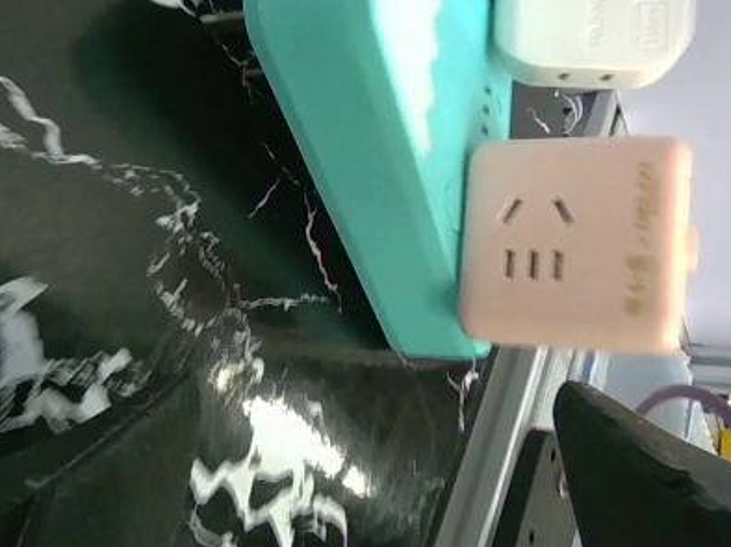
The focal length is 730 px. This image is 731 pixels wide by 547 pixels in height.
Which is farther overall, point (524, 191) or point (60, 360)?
point (524, 191)

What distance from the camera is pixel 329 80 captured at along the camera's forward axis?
0.162 m

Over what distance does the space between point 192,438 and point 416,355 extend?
105 mm

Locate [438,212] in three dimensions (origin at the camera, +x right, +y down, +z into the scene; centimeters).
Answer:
(1.9, -1.6, 18.9)

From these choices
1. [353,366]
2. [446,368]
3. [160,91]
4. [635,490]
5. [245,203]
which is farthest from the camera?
[446,368]

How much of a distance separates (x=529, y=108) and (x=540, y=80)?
0.113m

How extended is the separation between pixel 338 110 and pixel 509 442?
20.4 centimetres

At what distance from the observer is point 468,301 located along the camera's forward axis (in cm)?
19.8

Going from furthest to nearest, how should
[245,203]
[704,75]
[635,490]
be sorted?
[704,75] → [245,203] → [635,490]

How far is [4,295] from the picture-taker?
0.457 ft

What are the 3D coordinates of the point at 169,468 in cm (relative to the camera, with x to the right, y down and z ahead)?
(-3.5, 3.5, 12.8)

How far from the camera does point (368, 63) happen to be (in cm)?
15.6

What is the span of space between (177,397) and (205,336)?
48 mm

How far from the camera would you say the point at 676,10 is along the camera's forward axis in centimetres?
20.9

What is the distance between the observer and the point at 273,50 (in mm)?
160

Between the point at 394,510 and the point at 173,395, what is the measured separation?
140 millimetres

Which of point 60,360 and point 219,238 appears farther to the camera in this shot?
point 219,238

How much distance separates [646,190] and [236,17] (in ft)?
0.370

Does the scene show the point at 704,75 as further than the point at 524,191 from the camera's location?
Yes

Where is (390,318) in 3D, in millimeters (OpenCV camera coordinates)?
(8, 14, 222)

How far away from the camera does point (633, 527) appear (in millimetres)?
102

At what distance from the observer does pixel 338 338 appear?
222mm

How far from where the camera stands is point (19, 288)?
0.142 m
